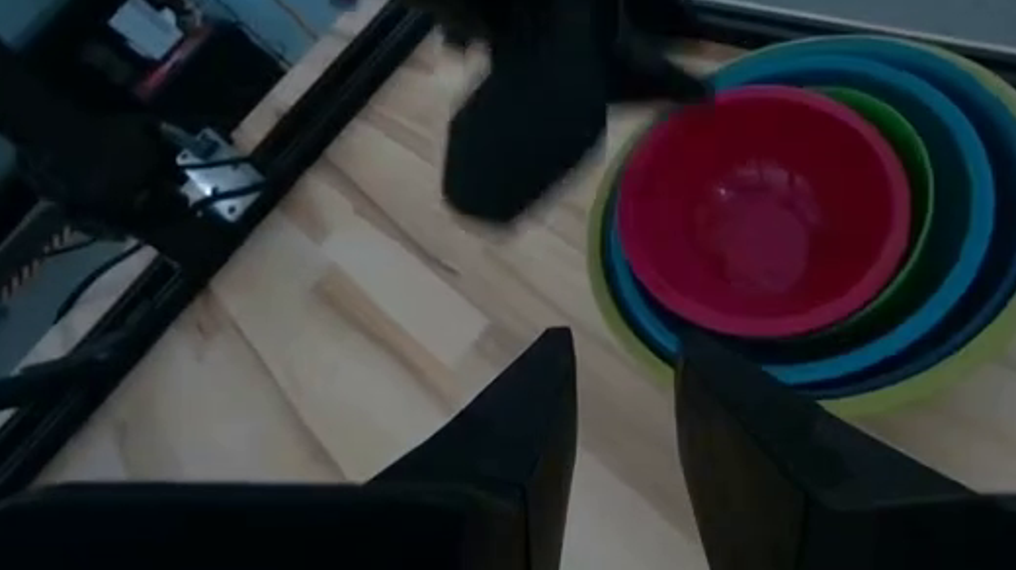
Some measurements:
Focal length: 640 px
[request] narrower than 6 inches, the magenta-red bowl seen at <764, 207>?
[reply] Yes.
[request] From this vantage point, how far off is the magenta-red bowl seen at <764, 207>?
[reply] 31.2 centimeters.
